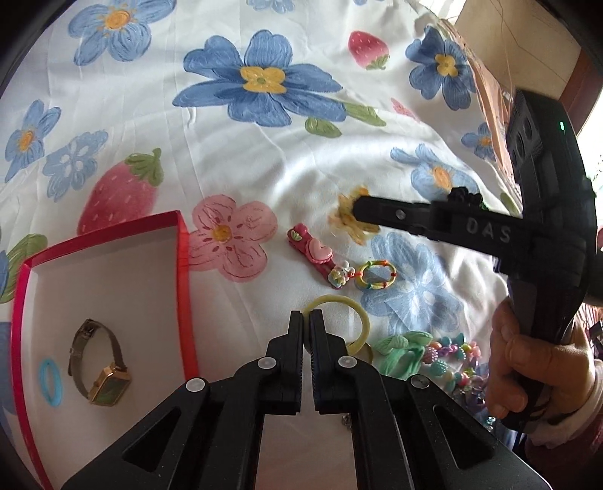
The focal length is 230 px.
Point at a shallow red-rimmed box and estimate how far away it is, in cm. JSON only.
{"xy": [114, 276], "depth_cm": 13.0}
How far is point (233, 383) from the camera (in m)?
0.07
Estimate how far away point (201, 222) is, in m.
0.17
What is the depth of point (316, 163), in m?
0.22
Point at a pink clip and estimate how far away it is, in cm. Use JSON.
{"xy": [319, 254], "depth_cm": 16.7}
